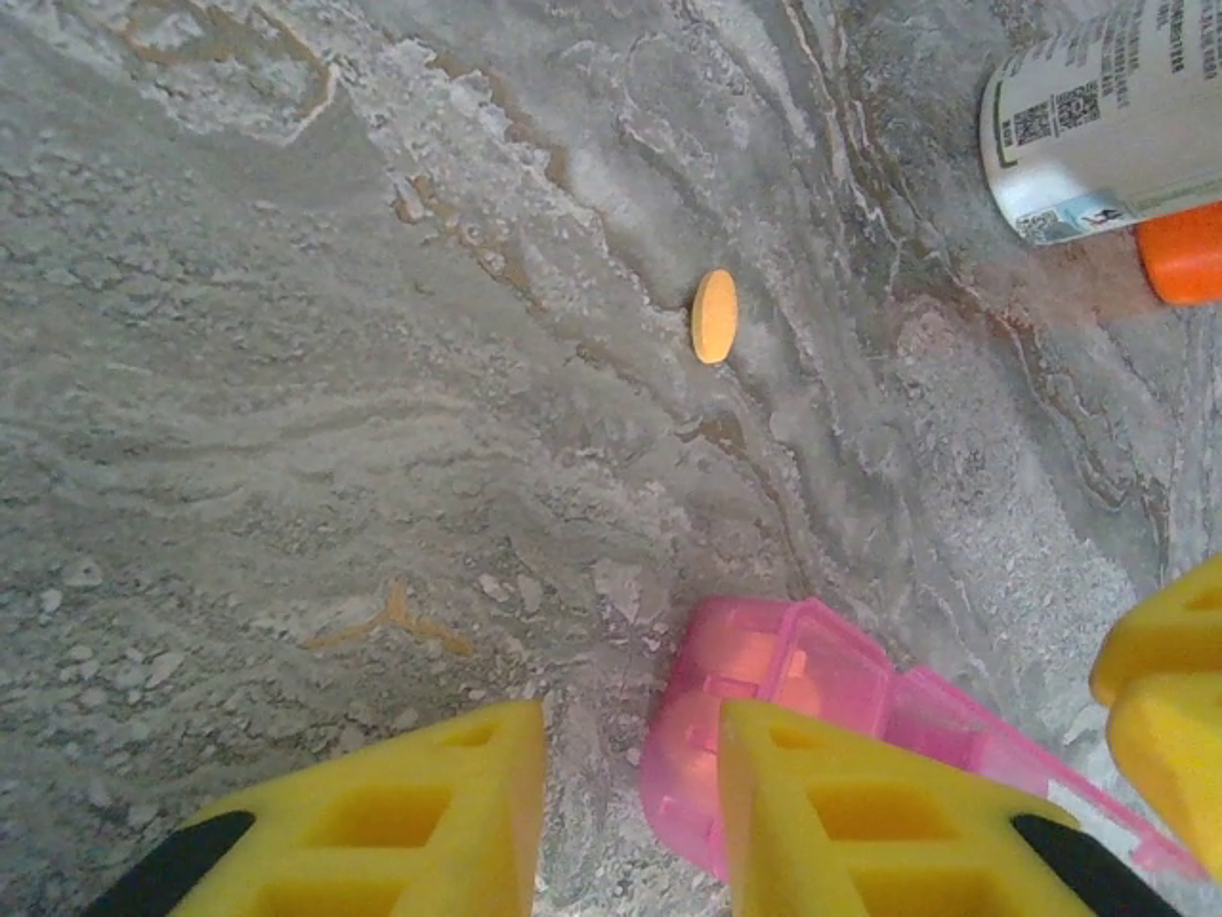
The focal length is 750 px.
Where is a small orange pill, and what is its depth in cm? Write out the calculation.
Location: (715, 310)
Edges: (714, 270), (714, 362)
Apparent size = 362 - 270 = 92 px
True size ~ 1.6 cm
Distance from the camera = focal length * true size / apparent size = 750 * 1.6 / 92 = 13.0 cm
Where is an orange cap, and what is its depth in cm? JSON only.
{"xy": [1180, 243], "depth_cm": 24.5}
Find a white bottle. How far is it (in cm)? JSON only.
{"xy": [1100, 119], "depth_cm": 16.9}
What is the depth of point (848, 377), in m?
0.15
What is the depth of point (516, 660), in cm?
10.4
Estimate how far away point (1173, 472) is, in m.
0.26
